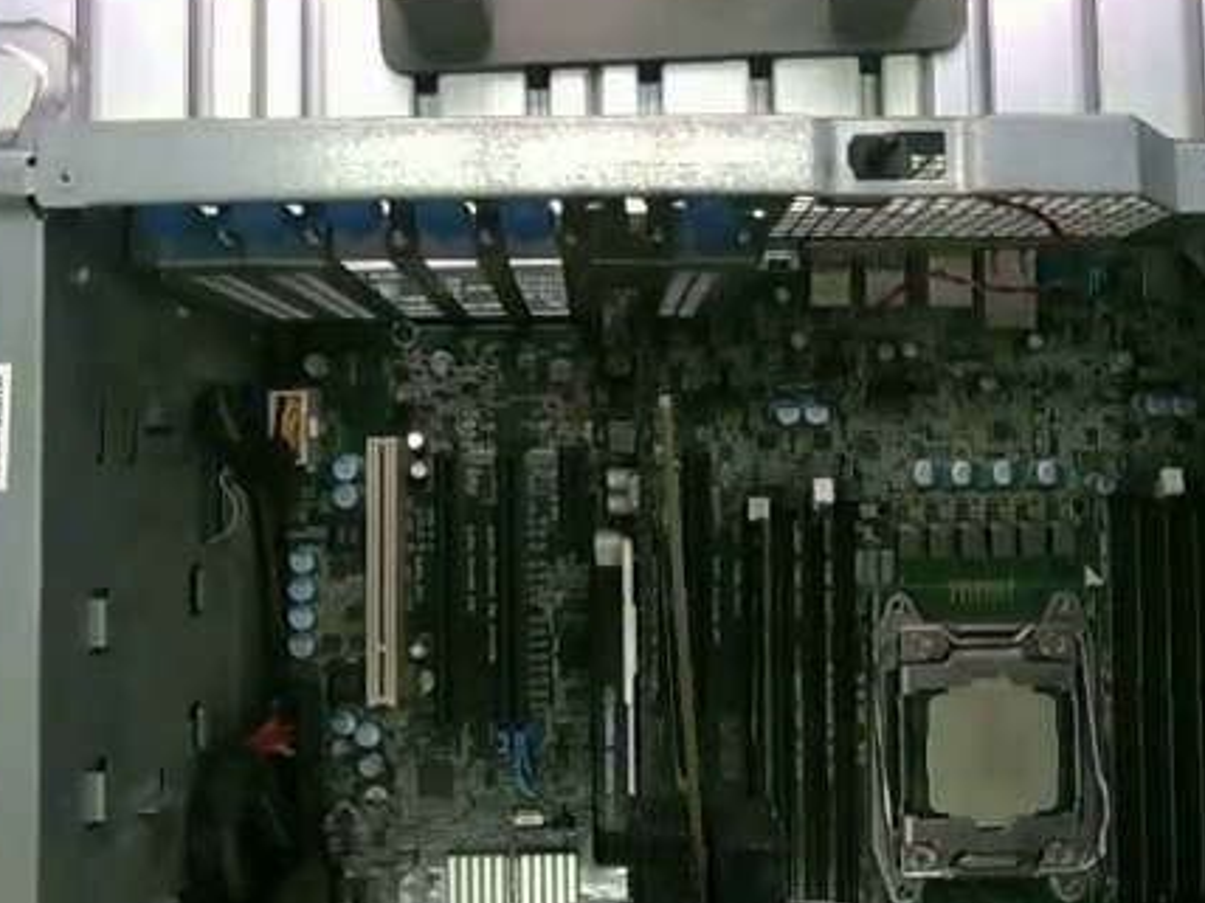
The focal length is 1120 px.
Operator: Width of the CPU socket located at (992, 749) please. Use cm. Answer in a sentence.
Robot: Width-wise, the CPU socket located at (992, 749) comes in at 7.2 centimeters.
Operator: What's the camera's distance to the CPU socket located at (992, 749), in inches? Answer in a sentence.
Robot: In this image, the depth of the CPU socket located at (992, 749) is roughly 14.3 inches.
